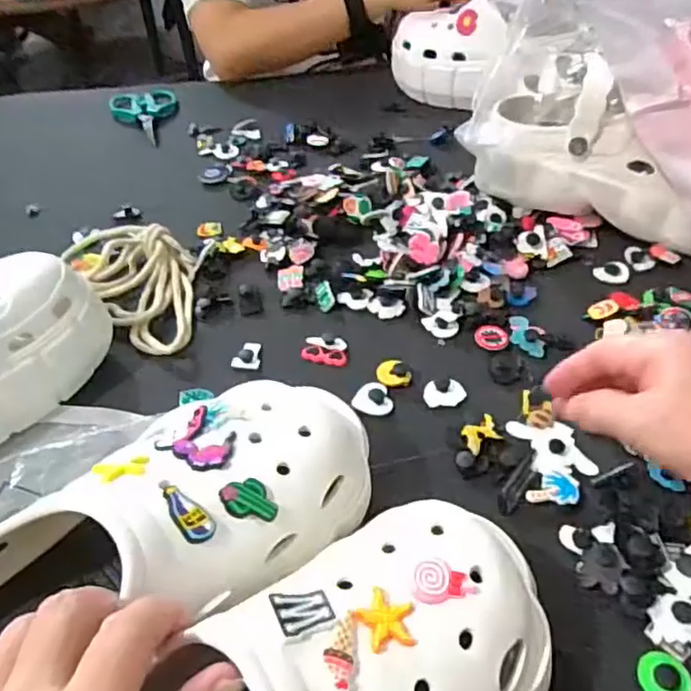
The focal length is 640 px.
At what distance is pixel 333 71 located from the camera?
93.6 cm

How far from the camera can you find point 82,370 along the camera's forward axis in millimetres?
464

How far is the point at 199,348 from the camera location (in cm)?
50.3

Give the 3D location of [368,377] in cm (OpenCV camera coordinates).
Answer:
(1.7, 2.4, 46.7)

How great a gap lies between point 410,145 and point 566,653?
56.1cm

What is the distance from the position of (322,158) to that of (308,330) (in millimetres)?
283

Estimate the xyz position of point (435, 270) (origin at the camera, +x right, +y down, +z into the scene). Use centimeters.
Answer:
(7.5, -6.3, 53.7)

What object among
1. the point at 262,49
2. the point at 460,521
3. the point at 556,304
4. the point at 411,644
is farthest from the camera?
the point at 262,49

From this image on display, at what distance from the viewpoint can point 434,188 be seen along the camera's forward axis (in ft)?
2.098

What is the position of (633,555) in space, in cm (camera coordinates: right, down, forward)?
(15.7, 11.4, 34.8)

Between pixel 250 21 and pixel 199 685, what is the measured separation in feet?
2.746

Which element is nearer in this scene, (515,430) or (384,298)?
(515,430)

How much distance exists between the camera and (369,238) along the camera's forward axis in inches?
22.73

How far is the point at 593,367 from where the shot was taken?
0.352m

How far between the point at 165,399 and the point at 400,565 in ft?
0.857

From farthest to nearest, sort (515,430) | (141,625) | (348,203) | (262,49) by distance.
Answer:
(262,49)
(348,203)
(515,430)
(141,625)

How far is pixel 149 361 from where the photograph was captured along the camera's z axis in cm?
48.9

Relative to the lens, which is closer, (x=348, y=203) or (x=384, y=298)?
(x=384, y=298)

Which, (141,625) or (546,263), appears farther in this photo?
(546,263)

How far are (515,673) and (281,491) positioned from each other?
129mm

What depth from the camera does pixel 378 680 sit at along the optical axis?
0.239 m

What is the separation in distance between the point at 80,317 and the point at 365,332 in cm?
20.9

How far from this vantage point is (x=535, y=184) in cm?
57.5
